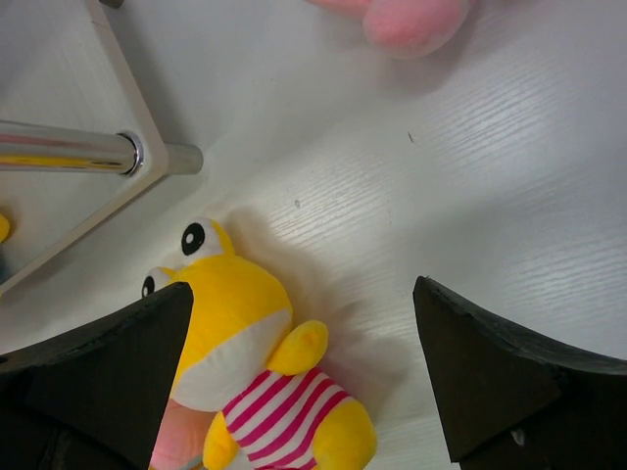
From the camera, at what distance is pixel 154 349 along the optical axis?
115mm

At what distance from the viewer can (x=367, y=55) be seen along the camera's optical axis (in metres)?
0.251

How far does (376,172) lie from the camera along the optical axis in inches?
10.23

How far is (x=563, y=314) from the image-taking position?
0.227 metres

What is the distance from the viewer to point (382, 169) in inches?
10.16

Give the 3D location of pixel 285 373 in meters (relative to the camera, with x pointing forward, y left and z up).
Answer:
(0.244, 0.019, -0.086)

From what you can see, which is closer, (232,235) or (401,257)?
(401,257)

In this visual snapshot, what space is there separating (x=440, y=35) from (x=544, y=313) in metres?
0.169

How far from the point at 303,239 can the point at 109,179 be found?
14.3cm

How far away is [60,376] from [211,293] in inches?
6.66

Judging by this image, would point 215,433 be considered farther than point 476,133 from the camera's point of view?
Yes

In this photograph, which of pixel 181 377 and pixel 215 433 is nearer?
pixel 181 377

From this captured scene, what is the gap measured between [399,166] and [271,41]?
129 mm

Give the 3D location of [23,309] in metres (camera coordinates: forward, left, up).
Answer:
(0.445, 0.341, -0.084)

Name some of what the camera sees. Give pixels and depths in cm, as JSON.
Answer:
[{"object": "white wood-grain table", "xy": [490, 147], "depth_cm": 23.1}]

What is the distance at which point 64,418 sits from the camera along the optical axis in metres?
0.074

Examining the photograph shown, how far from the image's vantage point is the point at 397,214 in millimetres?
258

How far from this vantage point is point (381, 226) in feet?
0.863
